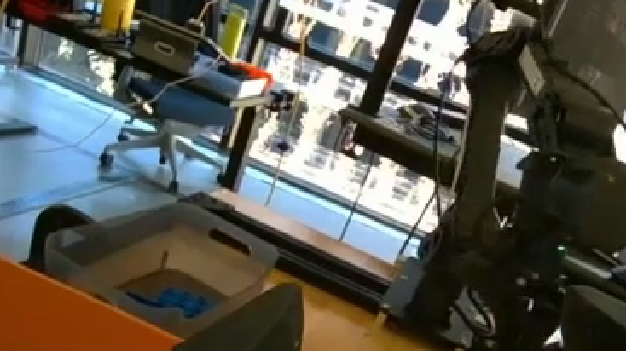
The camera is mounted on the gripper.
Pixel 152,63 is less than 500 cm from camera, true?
Yes
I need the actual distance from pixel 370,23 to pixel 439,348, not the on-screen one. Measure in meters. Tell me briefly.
Pixel 370,23 and pixel 439,348 are 3.019 m apart.
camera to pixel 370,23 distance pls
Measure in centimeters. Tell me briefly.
From the viewpoint of this photo, pixel 370,23 is 345.1 cm away.
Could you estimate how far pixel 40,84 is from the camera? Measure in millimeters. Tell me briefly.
From the viewpoint of this photo, pixel 40,84 is 4075 mm away.
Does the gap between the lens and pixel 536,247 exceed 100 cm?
No
